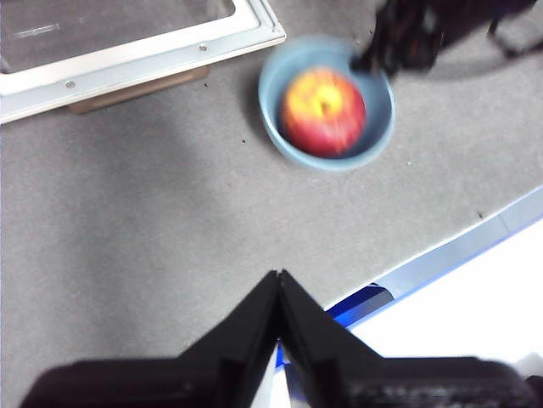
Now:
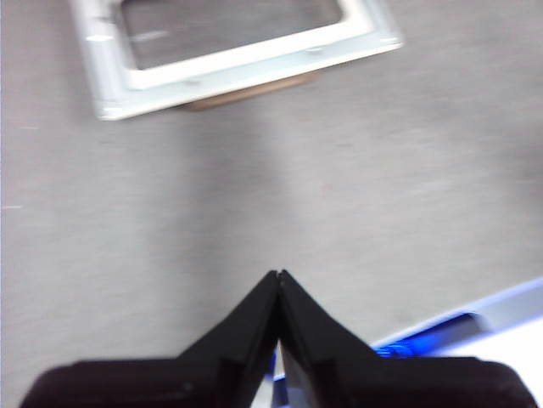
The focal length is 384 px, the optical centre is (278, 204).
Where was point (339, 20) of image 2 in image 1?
[228, 14]
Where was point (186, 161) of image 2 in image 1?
[74, 170]
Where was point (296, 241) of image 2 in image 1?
[204, 241]
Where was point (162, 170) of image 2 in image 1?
[47, 182]
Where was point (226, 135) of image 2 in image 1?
[117, 138]
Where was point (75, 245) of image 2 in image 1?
out of view
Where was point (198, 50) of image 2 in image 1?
[75, 49]
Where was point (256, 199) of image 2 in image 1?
[158, 202]
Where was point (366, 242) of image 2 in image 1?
[273, 233]
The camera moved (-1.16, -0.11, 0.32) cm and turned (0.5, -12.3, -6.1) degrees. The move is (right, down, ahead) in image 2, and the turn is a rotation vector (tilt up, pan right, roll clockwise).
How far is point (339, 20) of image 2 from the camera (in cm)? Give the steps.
Match in image 1: (228, 14)
Lens distortion: small
With the camera's turn undone = (228, 14) rotated by (-0.5, 12.3, 6.1) degrees = (331, 18)
Parallax in x = 331 - 339 = -8 px, too small to triangulate
Estimated depth ≈ 43.0 cm
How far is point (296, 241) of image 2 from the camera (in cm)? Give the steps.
Match in image 1: (204, 241)
Lens distortion: small
With the camera's turn undone = (204, 241) rotated by (-0.5, 12.3, 6.1) degrees = (284, 240)
Parallax in x = 284 - 296 = -12 px
Pixels from centre = 284 - 278 = 6 px
Depth = (focal length · move right - pixels from centre · move ahead) / parallax = (384 · (-1.16) - 6 · 0.32) / (-12) = (-445.44 - 1.92) / (-12) = -447.36 / (-12) = 37.3 cm
